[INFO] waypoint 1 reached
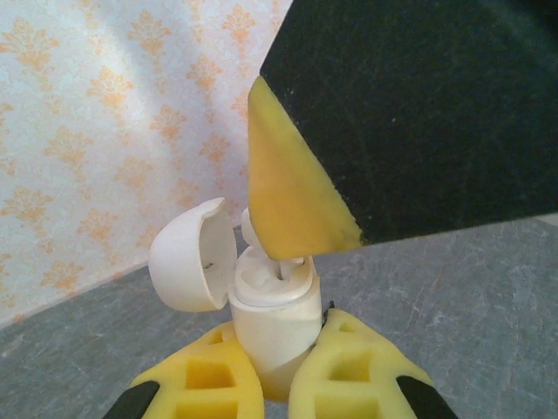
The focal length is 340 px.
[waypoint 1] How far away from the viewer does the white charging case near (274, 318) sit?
Depth: 6.8 cm.
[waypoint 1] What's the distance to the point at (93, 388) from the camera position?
40.0 cm, roughly.
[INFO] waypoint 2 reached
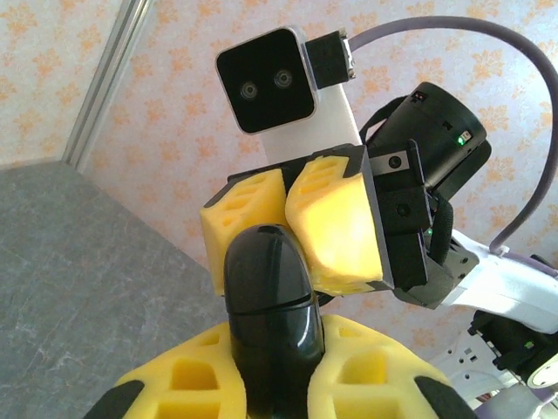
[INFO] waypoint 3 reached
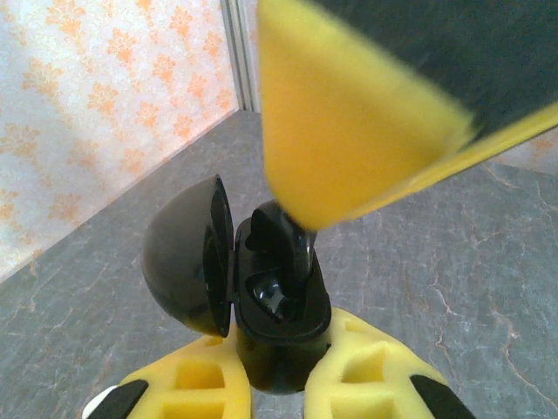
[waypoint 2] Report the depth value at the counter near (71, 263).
Close to 58.0 cm.
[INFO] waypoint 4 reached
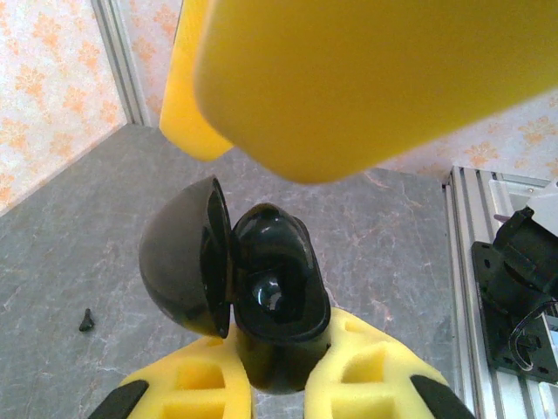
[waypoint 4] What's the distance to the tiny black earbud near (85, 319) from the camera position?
I'd estimate 41.8 cm.
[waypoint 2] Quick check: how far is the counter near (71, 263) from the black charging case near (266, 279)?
roughly 61.8 cm
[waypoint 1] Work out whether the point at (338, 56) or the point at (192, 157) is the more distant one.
The point at (192, 157) is more distant.
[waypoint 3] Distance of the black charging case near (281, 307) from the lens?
Depth: 7.4 cm.
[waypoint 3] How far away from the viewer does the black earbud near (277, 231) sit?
Depth: 8.2 cm.
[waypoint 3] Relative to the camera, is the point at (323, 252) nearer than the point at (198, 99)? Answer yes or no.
Yes.
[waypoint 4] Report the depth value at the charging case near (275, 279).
Maybe 7.7 cm.
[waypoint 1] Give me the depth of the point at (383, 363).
6.4 cm or so.
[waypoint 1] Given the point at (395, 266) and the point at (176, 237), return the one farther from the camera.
the point at (395, 266)
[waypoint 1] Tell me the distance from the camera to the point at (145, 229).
57.4 cm.
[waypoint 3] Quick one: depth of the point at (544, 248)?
I'd say 45.3 cm.
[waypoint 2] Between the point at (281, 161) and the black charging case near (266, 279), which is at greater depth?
The point at (281, 161) is more distant.
